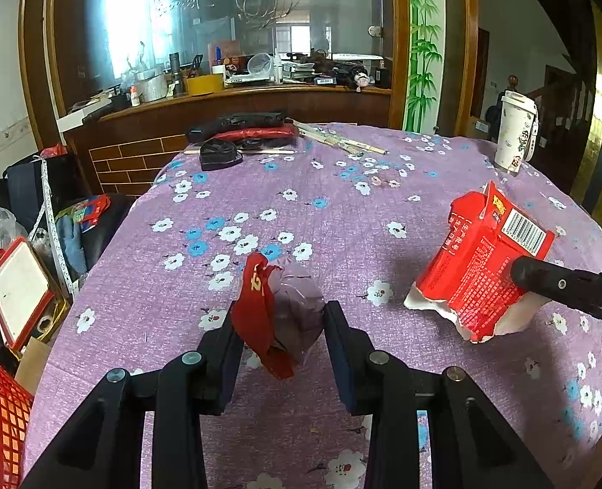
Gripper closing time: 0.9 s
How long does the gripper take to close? 0.9 s
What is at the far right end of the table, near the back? It is a tall white cup with a dark pattern and a handle.
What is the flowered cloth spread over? Table
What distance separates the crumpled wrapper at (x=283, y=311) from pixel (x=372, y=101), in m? roughly 0.727 m
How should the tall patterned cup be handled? Keep it upright, grip gently
